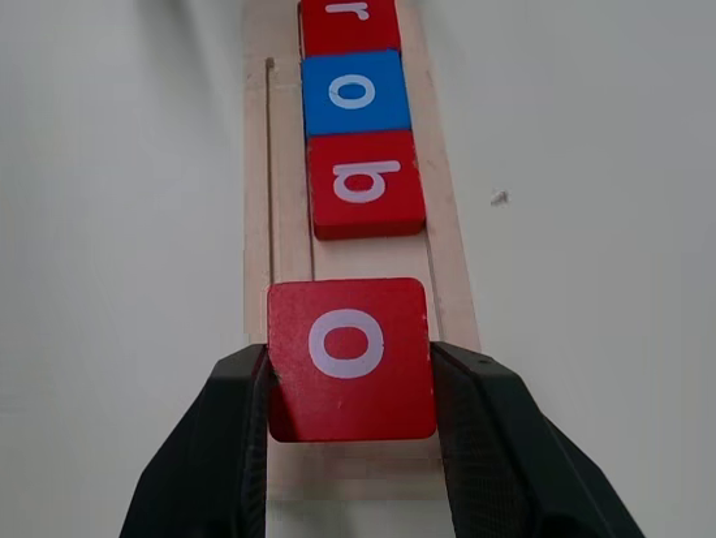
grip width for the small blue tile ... 3.0 cm
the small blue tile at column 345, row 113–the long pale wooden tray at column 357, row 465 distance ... 9.8 cm
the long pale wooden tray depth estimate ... 12.9 cm
